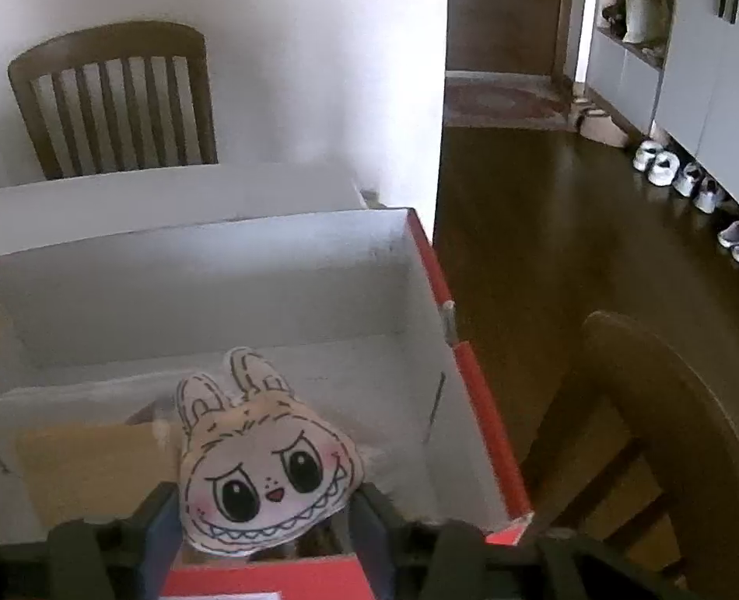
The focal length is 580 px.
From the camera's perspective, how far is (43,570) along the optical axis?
0.219 ft

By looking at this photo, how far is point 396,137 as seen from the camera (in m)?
1.159

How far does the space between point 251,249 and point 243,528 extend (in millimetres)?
186

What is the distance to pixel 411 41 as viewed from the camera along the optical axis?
1.023 metres

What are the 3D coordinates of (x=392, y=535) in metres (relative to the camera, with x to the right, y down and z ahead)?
(0.005, 0.042, 0.097)

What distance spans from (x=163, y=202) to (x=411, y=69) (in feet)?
2.368

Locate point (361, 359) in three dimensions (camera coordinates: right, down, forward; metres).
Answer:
(-0.005, 0.034, 0.324)

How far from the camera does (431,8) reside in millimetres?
980

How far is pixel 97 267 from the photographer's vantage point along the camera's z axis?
0.926 ft

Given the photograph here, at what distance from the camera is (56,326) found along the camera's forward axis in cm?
30.8

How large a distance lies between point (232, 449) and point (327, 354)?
0.212 metres

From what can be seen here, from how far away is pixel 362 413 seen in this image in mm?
300

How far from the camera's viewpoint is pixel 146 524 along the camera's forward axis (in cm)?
8.8

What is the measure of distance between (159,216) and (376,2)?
2.385ft

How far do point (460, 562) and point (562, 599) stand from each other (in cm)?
1.8

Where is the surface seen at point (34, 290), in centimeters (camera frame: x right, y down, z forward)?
(-19.0, -1.0, 28.9)

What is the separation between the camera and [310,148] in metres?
1.182

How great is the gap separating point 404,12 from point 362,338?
0.871 meters
